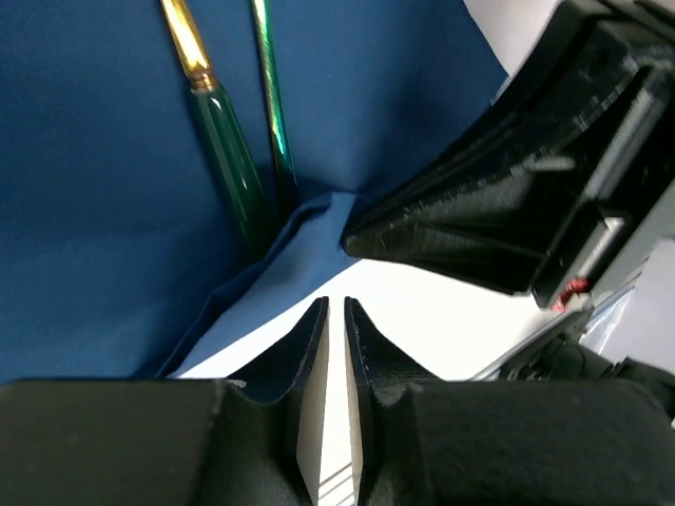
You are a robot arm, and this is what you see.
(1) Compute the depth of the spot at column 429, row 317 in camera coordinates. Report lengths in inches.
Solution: approximately 10.8 inches
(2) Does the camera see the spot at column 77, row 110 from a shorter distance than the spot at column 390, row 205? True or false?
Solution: true
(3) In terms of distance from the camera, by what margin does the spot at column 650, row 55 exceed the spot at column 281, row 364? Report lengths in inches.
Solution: approximately 0.9 inches
